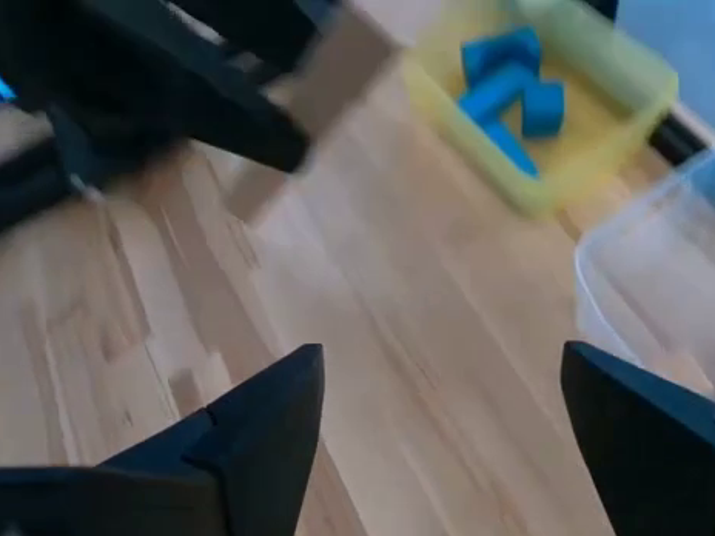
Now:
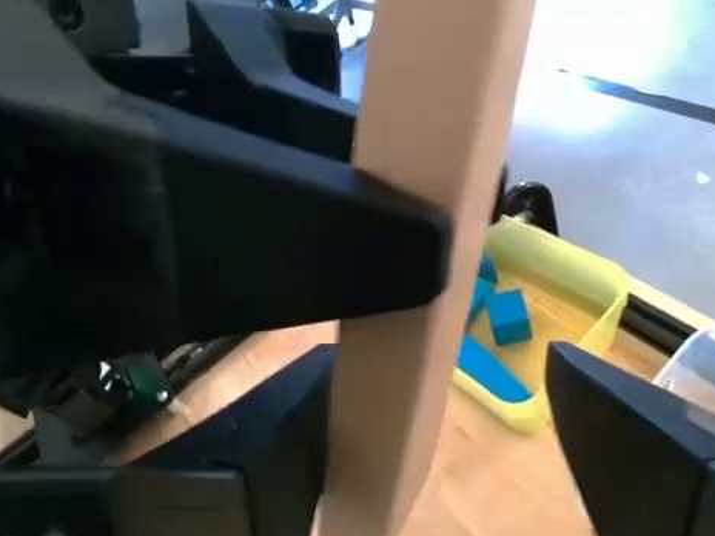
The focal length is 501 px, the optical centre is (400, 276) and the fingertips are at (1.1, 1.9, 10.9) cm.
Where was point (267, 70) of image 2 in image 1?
out of view
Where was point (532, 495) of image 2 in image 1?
[526, 272]
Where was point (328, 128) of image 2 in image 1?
out of view
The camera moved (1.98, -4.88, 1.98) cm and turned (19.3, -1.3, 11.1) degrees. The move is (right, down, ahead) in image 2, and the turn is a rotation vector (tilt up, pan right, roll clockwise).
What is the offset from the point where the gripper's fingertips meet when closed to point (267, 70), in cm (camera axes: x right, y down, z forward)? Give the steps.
Same point in image 1: out of view, so can't triangulate
Estimated depth ≈ 9.9 cm
Right of the camera = (x − centre x) × depth ÷ focal length = (267 − 400) × 9.9 ÷ 501 = -2.6 cm
Down from the camera = (y − centre y) × depth ÷ focal length = (70 − 276) × 9.9 ÷ 501 = -4.1 cm
From the fingertips = (right, down, depth) − fingertips = (-2.6, -4.1, 9.9) − (1.1, 1.9, 10.9) = (-3.7, -6.0, -1.0) cm
Between the fingers? no
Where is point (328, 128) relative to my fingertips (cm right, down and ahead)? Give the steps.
Same point in image 1: out of view, so can't triangulate
Estimated depth ≈ 9.8 cm
Right of the camera = (x − centre x) × depth ÷ focal length = (328 − 400) × 9.8 ÷ 501 = -1.4 cm
Down from the camera = (y − centre y) × depth ÷ focal length = (128 − 276) × 9.8 ÷ 501 = -2.9 cm
From the fingertips = (right, down, depth) − fingertips = (-1.4, -2.9, 9.8) − (1.1, 1.9, 10.9) = (-2.5, -4.8, -1.1) cm
Between the fingers? no
